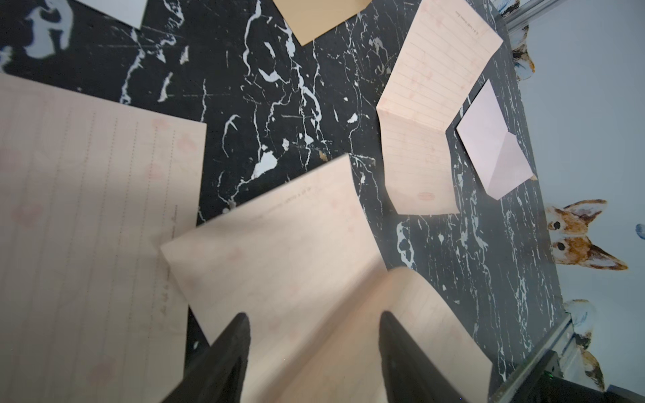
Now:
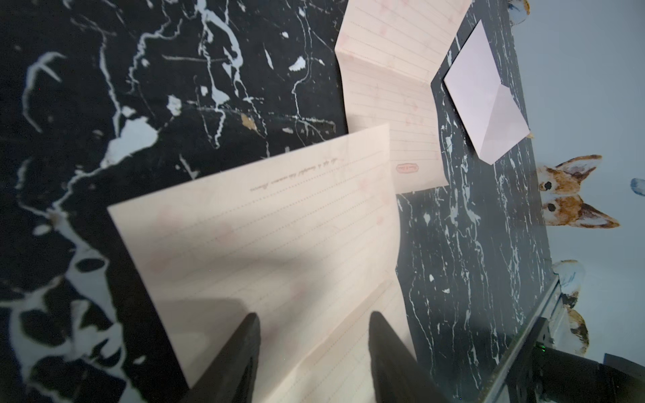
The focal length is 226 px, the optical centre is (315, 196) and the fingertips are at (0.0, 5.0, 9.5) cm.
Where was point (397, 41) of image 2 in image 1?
[421, 102]
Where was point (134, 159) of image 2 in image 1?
[266, 175]
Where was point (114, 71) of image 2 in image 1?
[259, 124]
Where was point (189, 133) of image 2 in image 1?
[292, 161]
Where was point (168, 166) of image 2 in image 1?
[281, 180]
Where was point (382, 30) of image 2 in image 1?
[410, 95]
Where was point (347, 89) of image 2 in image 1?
[384, 135]
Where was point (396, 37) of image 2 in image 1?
[420, 99]
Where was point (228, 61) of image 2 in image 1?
[313, 117]
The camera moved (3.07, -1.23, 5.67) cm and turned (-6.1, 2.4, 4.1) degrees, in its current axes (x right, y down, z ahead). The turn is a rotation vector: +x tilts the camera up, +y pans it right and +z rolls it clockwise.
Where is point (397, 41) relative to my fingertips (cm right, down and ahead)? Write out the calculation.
In image 1: (421, 102)
Lens distortion: small
Corrected for the turn = (421, 102) rotated by (6.1, -2.4, -4.1) degrees = (407, 67)
Parallax in y = 67 - 41 = 26 px
Pixels from centre = 67 - 196 = -129 px
Depth = (focal length · move down - pixels from centre · move ahead) / parallax = (226 · (-1.23) - (-129) · 5.67) / 26 = (-277.98 - (-731.43)) / 26 = 453.45 / 26 = 17.4 cm
Right of the camera ≈ 6.3 cm
Down from the camera ≈ -11.2 cm
Offset = (right, down, depth) - fingertips = (6.3, -11.2, 17.4) - (0.0, 5.0, 9.5) = (6.3, -16.2, 7.9) cm
Between the fingers? no
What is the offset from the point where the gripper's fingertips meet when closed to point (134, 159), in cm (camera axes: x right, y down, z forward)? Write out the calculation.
In image 1: (266, 175)
Lens distortion: small
Corrected for the turn = (266, 175) rotated by (6.1, -2.4, -4.1) degrees = (253, 154)
Parallax in x = 253 - 134 = 119 px
Pixels from centre = 253 - 315 = -62 px
Depth = (focal length · move right - pixels from centre · move ahead) / parallax = (226 · 3.07 - (-62) · 5.67) / 119 = (693.82 - (-351.54)) / 119 = 1045.36 / 119 = 8.8 cm
Right of the camera = (x - centre x) · depth / focal length = (134 - 315) · 8.8 / 226 = -7.0 cm
Down from the camera = (y - centre y) · depth / focal length = (159 - 196) · 8.8 / 226 = -1.4 cm
Offset = (right, down, depth) - fingertips = (-7.0, -1.4, 8.8) - (0.0, 5.0, 9.5) = (-7.0, -6.4, -0.7) cm
Between the fingers? no
